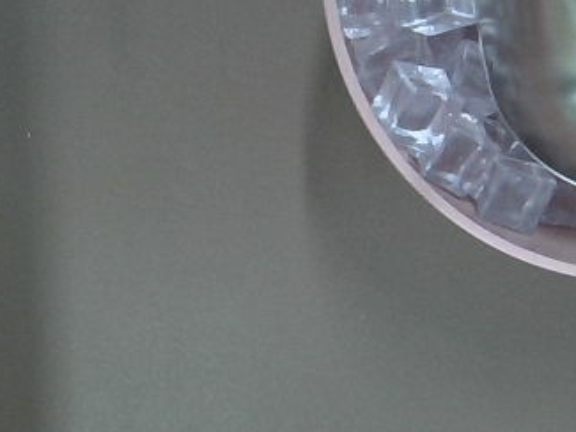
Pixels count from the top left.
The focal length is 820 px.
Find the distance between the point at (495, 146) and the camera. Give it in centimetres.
about 28.5 centimeters
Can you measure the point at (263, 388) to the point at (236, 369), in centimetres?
about 1.4 centimeters
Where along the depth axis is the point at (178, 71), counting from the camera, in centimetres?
about 33.5 centimeters
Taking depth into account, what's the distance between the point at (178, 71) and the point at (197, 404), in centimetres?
about 14.1 centimeters
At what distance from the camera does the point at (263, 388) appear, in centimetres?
about 35.2 centimeters
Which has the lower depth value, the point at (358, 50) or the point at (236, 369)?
the point at (358, 50)
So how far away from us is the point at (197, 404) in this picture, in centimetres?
about 34.9 centimeters
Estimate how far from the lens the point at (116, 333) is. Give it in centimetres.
about 34.3 centimeters
